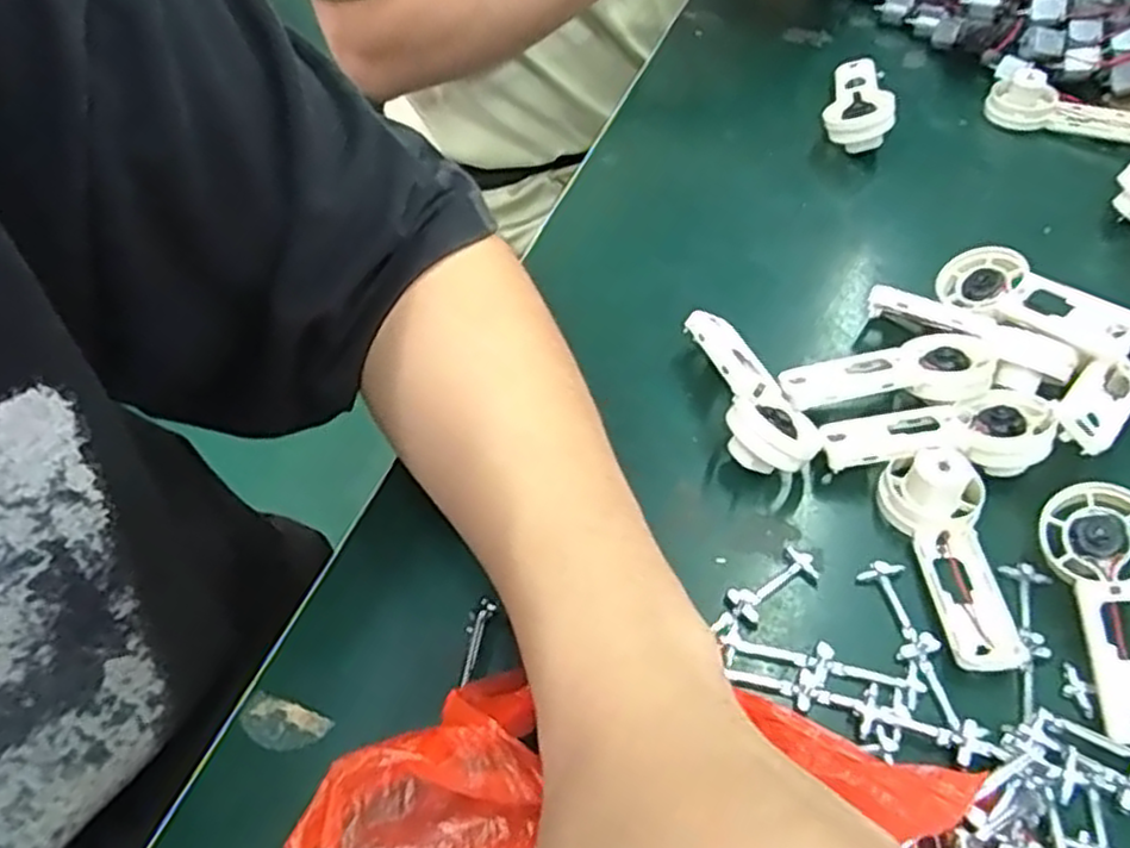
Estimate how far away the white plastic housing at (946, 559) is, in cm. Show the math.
Opposite edges: (911, 456), (1017, 670)
Physical size ≈ 9.1 cm
Apparent size = √((1017 − 911)² + (670 − 456)²) = 239 px
Focal length ≈ 840 px
Depth = focal length × physical size ÷ apparent size = 840 × 9.1 ÷ 239 = 32.0 cm
